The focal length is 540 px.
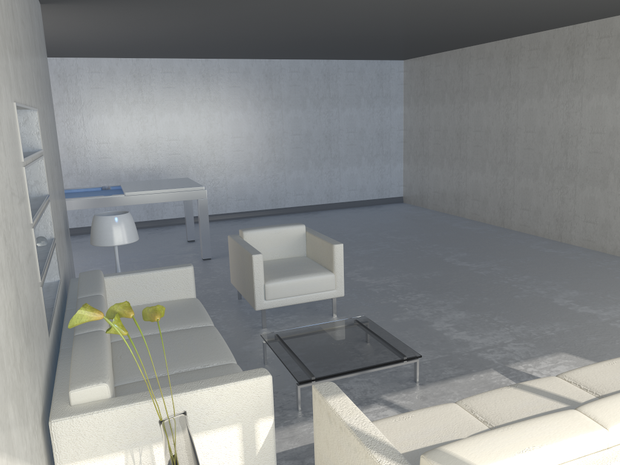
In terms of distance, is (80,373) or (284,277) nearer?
(80,373)

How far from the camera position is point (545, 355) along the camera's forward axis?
3.52 metres

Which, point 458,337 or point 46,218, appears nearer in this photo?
point 46,218

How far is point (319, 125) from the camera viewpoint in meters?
8.98

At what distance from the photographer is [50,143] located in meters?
3.60

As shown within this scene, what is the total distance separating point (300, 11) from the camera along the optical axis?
4772mm

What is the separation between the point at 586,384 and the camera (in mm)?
2396

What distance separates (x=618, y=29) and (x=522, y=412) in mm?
4960

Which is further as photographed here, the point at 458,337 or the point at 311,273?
the point at 311,273

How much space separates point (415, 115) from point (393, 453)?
8.19 meters

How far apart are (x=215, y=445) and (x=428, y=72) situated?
7.79 meters

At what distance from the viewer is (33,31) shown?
10.8 feet

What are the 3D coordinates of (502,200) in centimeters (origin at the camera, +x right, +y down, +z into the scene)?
(265, -44, 741)

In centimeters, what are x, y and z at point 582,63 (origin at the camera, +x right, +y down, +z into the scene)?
(303, -189, 598)

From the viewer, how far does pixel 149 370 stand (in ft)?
8.75

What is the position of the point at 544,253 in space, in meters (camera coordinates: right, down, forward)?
(2.63, 0.23, 6.04)

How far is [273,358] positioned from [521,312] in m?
2.06

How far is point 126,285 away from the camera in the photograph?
360 cm

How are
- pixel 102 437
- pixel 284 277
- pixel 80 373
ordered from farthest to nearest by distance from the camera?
pixel 284 277, pixel 80 373, pixel 102 437

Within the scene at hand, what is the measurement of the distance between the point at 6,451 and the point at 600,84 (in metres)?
6.31

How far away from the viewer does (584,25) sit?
5902mm

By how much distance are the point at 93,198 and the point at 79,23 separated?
173 cm

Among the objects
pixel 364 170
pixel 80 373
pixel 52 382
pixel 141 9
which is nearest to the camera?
pixel 80 373
